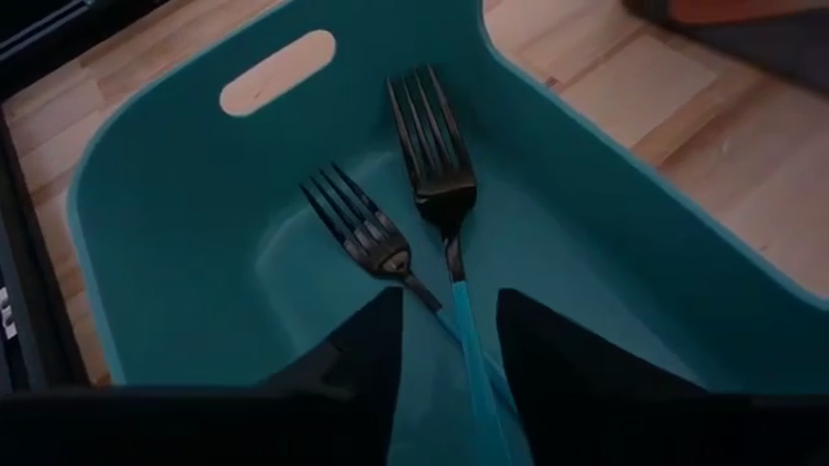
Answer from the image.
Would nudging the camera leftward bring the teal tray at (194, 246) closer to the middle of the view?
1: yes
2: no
1
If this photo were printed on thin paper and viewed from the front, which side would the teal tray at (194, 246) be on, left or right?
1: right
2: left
2
